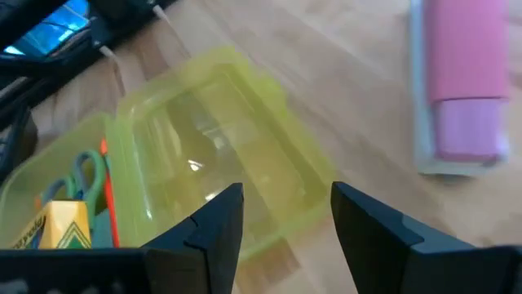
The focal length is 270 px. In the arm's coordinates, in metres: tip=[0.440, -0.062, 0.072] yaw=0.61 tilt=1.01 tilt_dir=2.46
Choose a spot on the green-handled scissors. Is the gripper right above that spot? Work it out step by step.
Green-handled scissors: at (84, 192)
Spot straight below the gripper: (330, 239)
Offset right in the image ≈ -0.234 m
Offset up in the image ≈ 0.065 m
Image right, in the arm's axes = (cos(yaw), sin(yaw)) = (cos(0.61), sin(0.61)) = (0.820, 0.573)
Image up, in the arm's axes = (-sin(yaw), cos(yaw)) = (-0.573, 0.820)
Move = offset right × image right + offset up × image up = -0.234 × (0.820, 0.573) + 0.065 × (-0.573, 0.820) = (-0.229, -0.081) m
Goal = tip + move = (0.440, -0.062) + (-0.229, -0.081) = (0.211, -0.143) m
Distance to move = √((-0.229)² + (-0.081)²) = 0.243 m
Lined up (within 0.02 m)? 0.243 ≥ 0.02, so no
